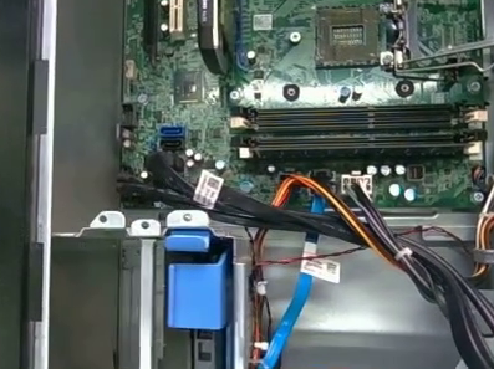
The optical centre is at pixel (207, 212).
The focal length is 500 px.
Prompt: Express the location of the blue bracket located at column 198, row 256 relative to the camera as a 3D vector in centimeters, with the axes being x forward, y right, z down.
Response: 20.6, -0.4, 1.8

